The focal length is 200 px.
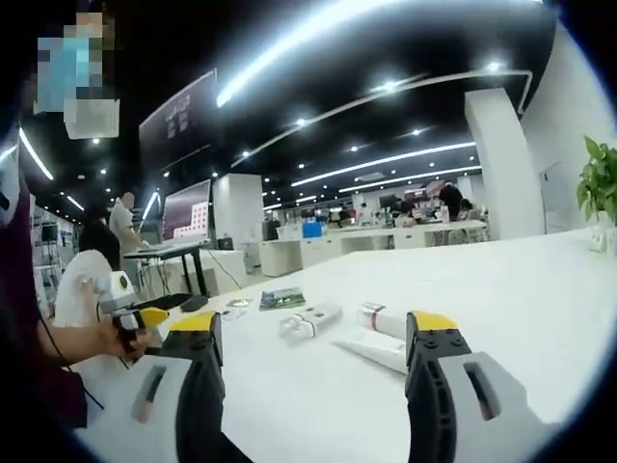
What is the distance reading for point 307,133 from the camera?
3594mm

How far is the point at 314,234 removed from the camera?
3.373 m

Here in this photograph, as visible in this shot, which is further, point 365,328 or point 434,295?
point 434,295

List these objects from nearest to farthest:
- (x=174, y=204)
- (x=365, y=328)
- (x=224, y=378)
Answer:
(x=224, y=378), (x=365, y=328), (x=174, y=204)

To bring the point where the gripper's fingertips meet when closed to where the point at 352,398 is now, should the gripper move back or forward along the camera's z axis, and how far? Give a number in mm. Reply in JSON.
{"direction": "forward", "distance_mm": 36}

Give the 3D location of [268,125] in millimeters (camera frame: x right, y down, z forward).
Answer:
(-759, -1727, 3146)

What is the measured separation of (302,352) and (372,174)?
16.819ft

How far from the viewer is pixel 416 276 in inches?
22.30

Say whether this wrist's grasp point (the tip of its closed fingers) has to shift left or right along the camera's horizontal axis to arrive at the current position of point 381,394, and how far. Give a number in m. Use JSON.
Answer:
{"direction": "right", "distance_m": 0.065}

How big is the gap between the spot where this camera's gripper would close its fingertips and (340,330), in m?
0.244

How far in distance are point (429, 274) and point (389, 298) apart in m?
0.212

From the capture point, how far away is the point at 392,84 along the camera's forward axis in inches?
79.43

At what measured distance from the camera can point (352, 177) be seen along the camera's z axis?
5.039 m

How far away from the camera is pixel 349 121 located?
10.466ft

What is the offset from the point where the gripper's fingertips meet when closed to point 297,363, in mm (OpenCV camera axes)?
(-33, 141, 117)

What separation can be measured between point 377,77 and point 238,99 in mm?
1891

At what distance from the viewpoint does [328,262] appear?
3.321 ft

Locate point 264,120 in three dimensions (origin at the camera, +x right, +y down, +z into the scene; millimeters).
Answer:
(-786, -1738, 2949)

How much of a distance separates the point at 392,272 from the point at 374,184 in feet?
15.319

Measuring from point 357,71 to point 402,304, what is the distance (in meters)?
2.576

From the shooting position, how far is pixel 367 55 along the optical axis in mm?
1606

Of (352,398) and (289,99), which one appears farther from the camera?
(289,99)

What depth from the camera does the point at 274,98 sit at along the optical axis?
2431 millimetres

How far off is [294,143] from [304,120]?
3.212 ft

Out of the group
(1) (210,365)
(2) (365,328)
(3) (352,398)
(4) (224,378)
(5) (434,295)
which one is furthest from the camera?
(5) (434,295)

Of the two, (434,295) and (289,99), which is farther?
(289,99)

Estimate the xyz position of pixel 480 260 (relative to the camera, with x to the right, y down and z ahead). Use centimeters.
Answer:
(59.7, 12.3, 53.6)
